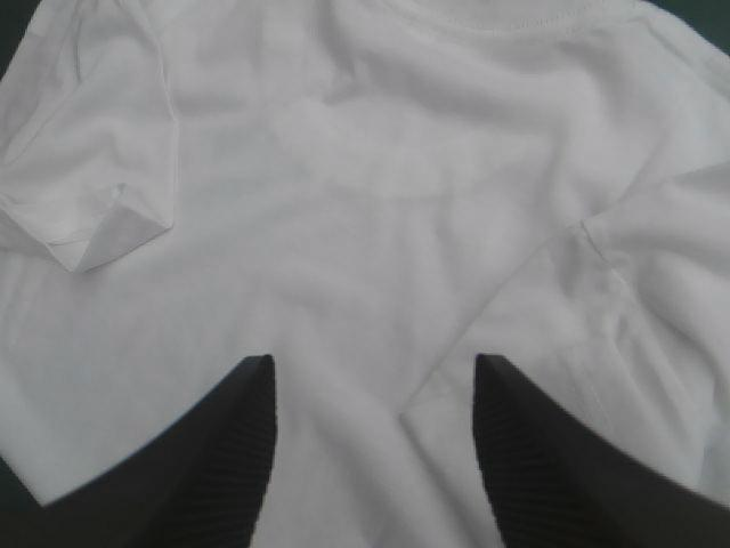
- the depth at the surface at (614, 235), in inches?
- 8.9 in
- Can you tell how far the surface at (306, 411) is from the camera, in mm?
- 257 mm
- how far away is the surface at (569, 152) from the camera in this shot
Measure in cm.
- 23.9 cm
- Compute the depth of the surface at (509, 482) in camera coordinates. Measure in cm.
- 9.7 cm
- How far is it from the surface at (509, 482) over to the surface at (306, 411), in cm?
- 17.2 cm
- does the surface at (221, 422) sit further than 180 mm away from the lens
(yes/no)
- No
